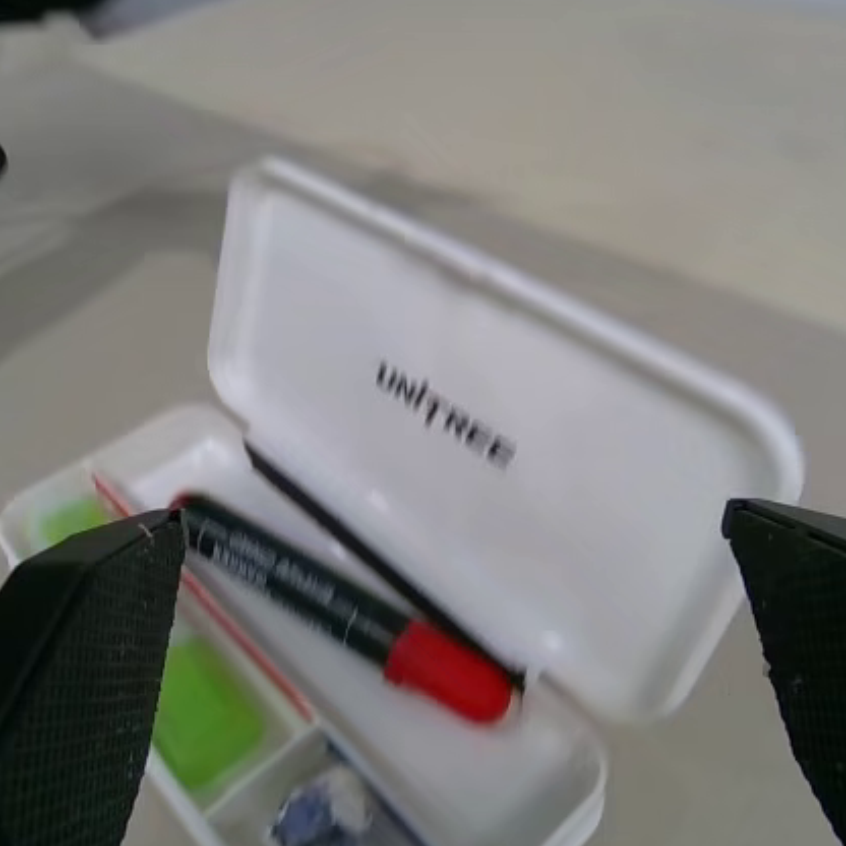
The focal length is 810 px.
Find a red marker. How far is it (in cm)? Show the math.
Location: (419, 659)
Endpoints: (326, 631), (353, 583)
Size in pixels = √((353 - 326)² + (631 - 583)²) = 55 px
Physical size ≈ 1.5 cm
Depth = focal length × physical size / size in pixels = 810 × 1.5 / 55 = 22.1 cm
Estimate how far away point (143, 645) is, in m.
0.086
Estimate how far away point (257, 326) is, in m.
0.266
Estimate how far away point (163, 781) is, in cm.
20.1
